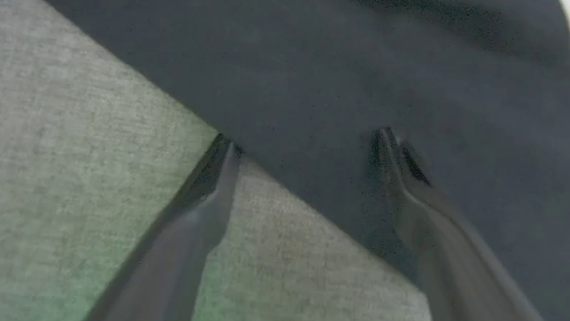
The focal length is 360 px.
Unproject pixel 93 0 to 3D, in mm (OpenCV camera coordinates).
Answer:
(-53, -44, 94)

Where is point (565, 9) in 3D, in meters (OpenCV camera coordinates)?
(0.093, -0.050, 0.107)

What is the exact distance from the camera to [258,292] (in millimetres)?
99

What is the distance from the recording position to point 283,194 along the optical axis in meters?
0.101

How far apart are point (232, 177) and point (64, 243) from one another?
4.3 cm

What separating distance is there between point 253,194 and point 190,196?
2.3cm

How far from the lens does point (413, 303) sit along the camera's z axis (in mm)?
103

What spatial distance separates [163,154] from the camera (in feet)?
0.310

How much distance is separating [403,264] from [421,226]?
0.027m

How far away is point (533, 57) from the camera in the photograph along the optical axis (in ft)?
0.359

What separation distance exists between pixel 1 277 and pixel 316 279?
0.257ft

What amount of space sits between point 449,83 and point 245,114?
64 millimetres

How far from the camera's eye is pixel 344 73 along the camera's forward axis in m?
0.103

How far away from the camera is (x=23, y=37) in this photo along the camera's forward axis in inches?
3.61

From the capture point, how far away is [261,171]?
0.101m

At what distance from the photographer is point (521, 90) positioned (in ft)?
0.361

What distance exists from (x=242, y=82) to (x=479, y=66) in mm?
77

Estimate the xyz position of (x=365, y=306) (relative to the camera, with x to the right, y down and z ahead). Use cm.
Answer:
(2.2, 4.0, 10.1)
